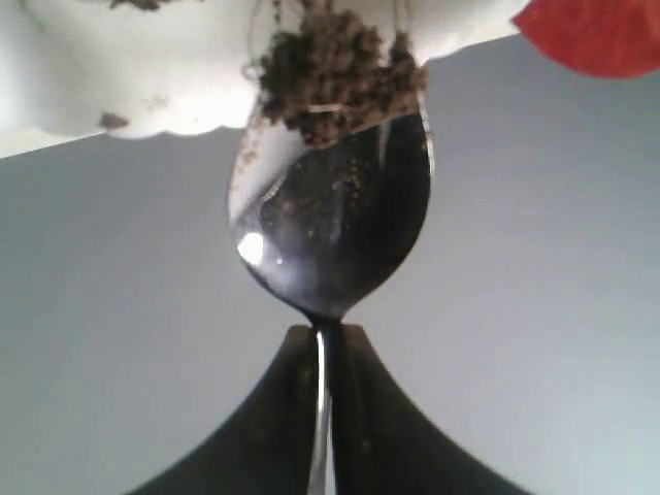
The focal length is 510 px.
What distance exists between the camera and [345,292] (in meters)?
0.110

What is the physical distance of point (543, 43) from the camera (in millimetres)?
165

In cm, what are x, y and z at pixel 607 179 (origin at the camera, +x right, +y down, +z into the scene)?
(30.4, -5.1, 55.9)

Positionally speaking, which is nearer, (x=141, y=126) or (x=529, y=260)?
(x=141, y=126)

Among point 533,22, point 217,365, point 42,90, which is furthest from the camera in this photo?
point 217,365

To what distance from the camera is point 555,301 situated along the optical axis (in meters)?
0.536

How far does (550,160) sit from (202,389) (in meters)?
0.436

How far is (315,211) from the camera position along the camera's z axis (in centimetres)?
10.6

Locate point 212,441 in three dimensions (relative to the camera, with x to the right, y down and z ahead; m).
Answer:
(-0.016, 0.030, 0.072)

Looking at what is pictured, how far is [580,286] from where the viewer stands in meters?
0.539

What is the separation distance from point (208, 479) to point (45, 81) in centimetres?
7.5

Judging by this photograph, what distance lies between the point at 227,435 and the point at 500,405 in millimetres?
501

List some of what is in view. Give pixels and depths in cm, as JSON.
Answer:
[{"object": "spoon", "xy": [328, 221], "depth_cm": 10.7}]

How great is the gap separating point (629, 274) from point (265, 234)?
54.9cm

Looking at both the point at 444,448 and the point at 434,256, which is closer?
the point at 444,448

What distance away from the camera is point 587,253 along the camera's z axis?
545 millimetres

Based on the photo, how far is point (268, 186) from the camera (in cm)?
10.5

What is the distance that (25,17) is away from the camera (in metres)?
0.089
